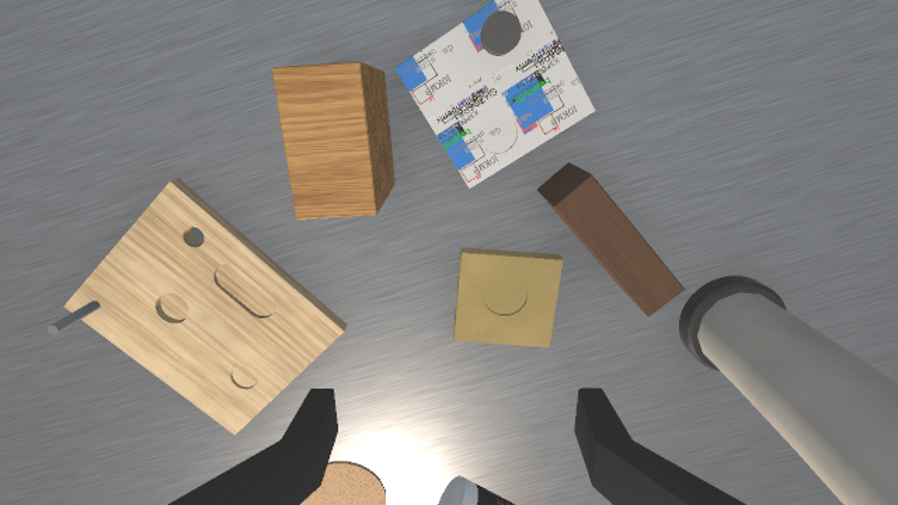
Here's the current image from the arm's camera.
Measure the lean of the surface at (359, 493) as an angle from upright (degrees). 90 degrees
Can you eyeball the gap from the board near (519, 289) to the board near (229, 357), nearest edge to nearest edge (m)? 0.100 metres
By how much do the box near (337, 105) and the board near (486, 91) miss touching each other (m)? 0.009 metres
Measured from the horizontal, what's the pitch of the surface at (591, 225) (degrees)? 0 degrees
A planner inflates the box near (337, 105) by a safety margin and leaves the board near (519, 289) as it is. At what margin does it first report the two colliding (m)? 0.080 metres
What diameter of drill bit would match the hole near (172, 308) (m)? 0.030 metres
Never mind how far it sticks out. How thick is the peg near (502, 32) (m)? 0.028 metres
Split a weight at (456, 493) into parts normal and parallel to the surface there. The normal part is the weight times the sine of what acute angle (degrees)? 0 degrees
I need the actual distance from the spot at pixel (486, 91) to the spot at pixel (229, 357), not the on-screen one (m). 0.330 metres
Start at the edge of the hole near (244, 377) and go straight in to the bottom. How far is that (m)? 0.004 metres
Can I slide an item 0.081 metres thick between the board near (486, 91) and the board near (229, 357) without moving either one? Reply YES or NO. YES
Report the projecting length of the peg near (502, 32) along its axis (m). 0.025 metres
